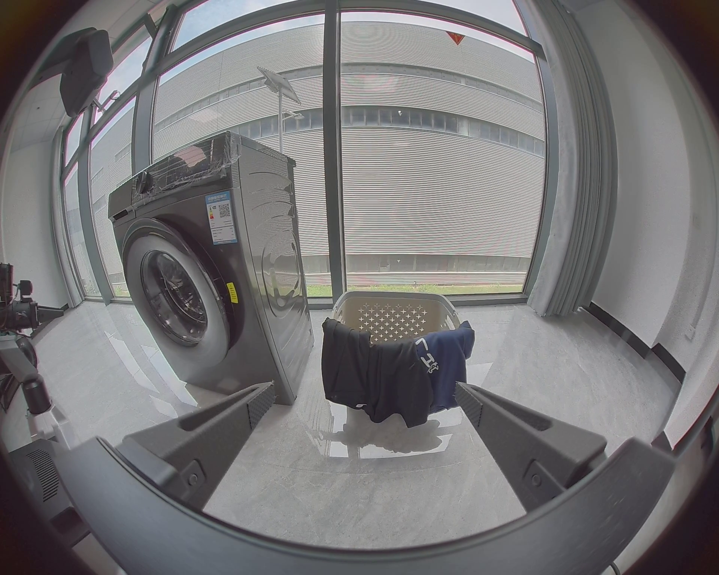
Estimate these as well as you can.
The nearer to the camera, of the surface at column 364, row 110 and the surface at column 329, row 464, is the surface at column 329, row 464.
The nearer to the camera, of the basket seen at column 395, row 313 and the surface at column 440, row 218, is the basket seen at column 395, row 313.
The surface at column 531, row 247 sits 116.6 centimeters from the camera.
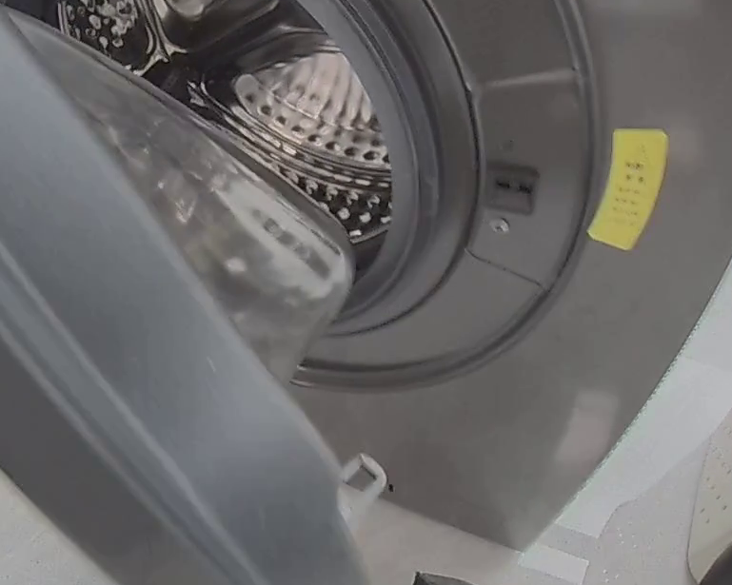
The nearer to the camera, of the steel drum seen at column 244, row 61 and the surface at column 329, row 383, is the surface at column 329, row 383.
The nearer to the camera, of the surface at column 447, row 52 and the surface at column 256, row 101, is the surface at column 447, row 52.
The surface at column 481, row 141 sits 21.5 centimeters from the camera.
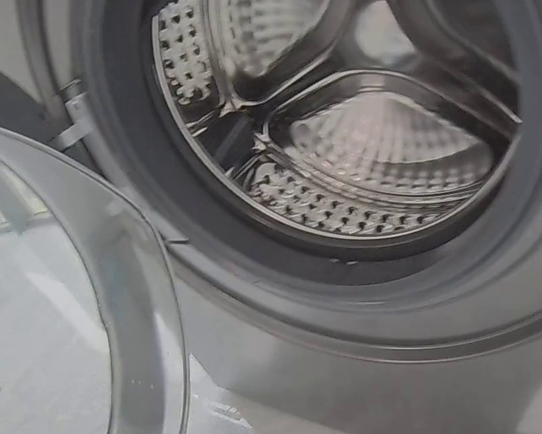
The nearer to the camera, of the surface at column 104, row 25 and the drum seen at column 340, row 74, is the surface at column 104, row 25.
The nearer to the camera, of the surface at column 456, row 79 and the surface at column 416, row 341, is the surface at column 416, row 341.
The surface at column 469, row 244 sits 20.7 centimeters from the camera.
